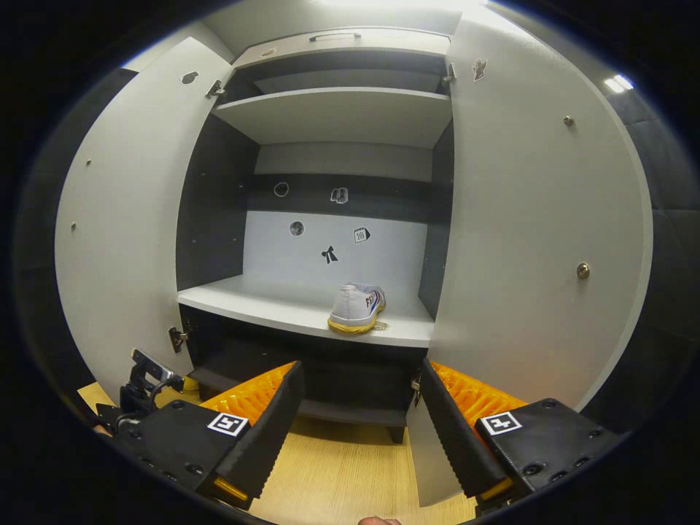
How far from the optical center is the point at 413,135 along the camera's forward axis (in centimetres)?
46.5

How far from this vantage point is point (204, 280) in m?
0.461

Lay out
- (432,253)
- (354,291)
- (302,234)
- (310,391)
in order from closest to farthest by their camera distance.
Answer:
(354,291) < (310,391) < (432,253) < (302,234)

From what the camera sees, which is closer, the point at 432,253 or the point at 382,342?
the point at 382,342

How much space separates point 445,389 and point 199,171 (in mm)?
530

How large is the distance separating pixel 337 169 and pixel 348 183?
54mm

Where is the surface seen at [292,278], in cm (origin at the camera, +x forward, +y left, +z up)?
(61.5, 15.7, -5.0)

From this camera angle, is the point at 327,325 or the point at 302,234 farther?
the point at 302,234

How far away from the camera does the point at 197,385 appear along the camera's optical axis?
0.397 meters

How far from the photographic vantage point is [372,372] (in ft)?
1.566

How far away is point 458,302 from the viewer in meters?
0.242

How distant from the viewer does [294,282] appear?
0.607 m

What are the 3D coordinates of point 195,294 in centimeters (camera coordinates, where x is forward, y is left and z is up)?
(38.2, 30.5, -6.9)

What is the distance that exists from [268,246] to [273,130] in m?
0.354

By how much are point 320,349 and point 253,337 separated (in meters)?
0.198

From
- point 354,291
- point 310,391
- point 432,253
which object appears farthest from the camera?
point 432,253

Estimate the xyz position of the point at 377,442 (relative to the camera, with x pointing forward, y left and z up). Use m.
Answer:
(0.343, -0.049, -0.423)

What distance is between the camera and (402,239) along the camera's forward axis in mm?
567

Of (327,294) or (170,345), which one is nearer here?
(170,345)

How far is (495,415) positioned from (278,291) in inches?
19.40

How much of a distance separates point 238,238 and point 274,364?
37.7 centimetres

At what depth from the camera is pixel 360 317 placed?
0.312 m

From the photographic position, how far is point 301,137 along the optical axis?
20.91 inches
